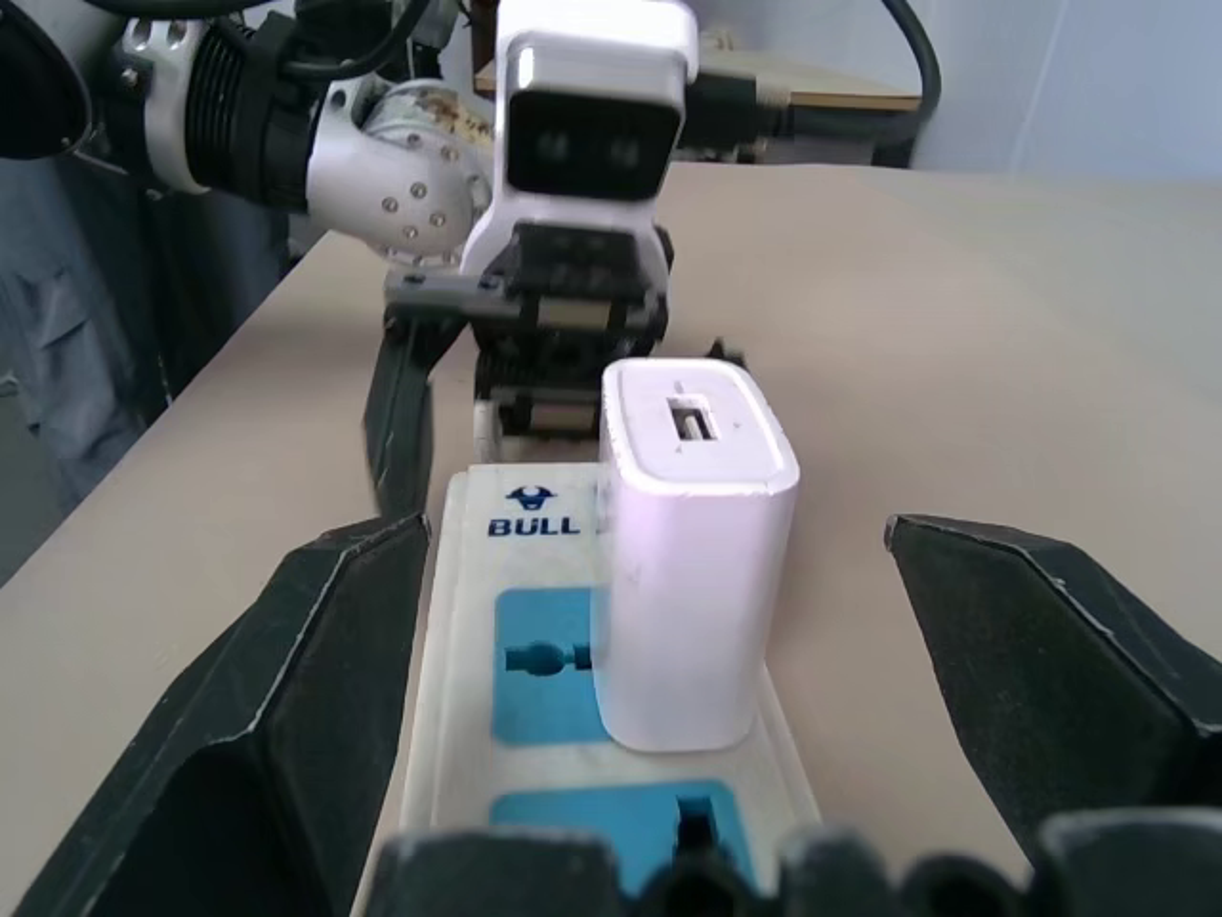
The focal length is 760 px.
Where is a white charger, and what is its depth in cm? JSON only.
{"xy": [697, 482], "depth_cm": 11.1}
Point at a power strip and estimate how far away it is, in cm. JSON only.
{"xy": [510, 746], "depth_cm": 12.3}
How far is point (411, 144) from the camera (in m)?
0.256
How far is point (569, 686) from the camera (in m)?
0.133
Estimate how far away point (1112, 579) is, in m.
0.072
